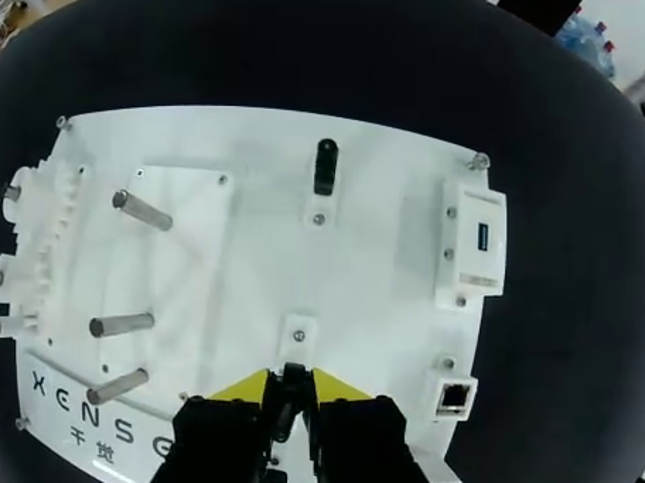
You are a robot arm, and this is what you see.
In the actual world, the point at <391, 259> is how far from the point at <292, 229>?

approximately 4.9 cm

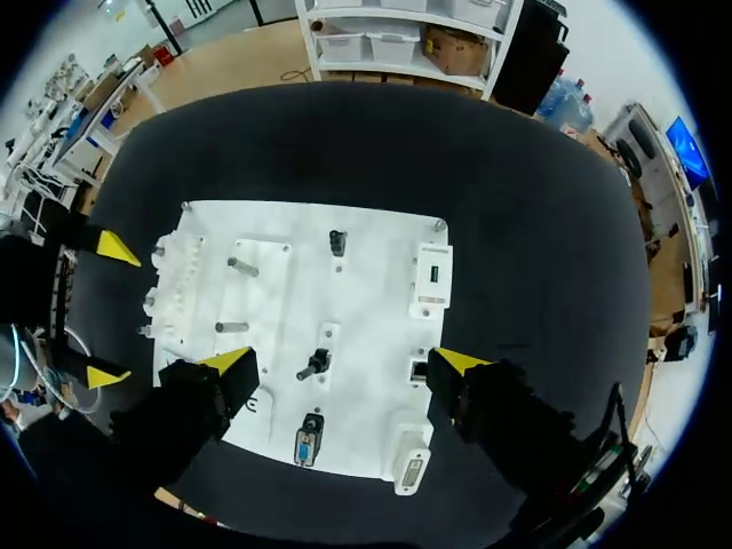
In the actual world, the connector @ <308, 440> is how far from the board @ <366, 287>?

approximately 13.1 cm

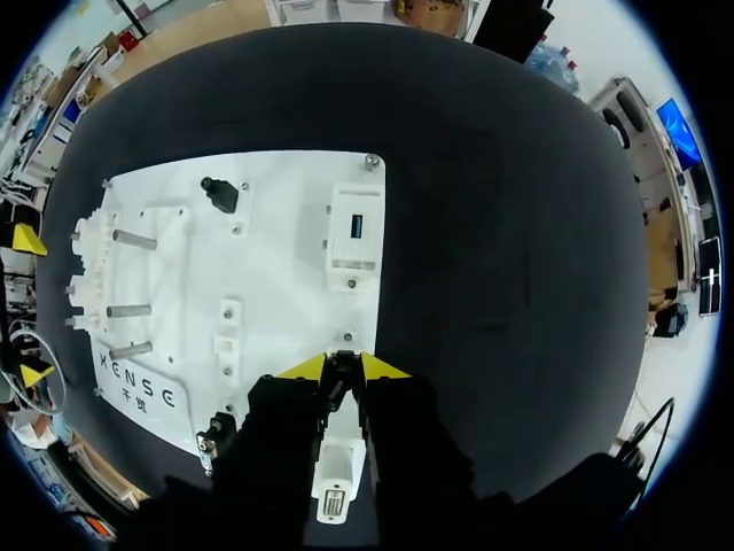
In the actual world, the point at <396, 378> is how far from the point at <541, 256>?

approximately 16.2 cm

